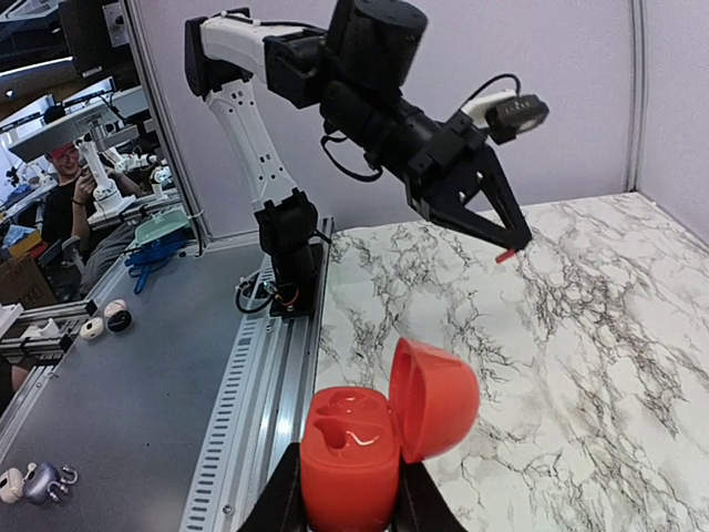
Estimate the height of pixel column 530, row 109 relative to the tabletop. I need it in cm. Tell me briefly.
Relative to the tabletop, the height of pixel column 530, row 109 is 28 cm.
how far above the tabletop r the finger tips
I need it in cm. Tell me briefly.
To bring its tips level with the tabletop, the hand must descend 25 cm.
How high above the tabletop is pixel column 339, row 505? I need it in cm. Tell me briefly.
Relative to the tabletop, the height of pixel column 339, row 505 is 27 cm.
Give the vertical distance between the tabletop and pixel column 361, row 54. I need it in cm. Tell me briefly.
Measured up from the tabletop, pixel column 361, row 54 is at 34 cm.
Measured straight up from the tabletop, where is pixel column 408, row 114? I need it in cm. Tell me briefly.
Relative to the tabletop, the height of pixel column 408, row 114 is 28 cm.
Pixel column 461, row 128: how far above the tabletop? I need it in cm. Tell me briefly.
Pixel column 461, row 128 is 28 cm above the tabletop.
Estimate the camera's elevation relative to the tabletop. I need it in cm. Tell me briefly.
The lens's height over the tabletop is 35 cm.
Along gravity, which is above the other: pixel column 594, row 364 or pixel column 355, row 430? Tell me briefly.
The one that's higher is pixel column 355, row 430.
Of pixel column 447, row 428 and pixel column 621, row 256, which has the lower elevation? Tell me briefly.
Of pixel column 447, row 428 and pixel column 621, row 256, pixel column 621, row 256 is lower.
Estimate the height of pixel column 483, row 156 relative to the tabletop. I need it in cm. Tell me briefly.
Pixel column 483, row 156 is 25 cm above the tabletop.
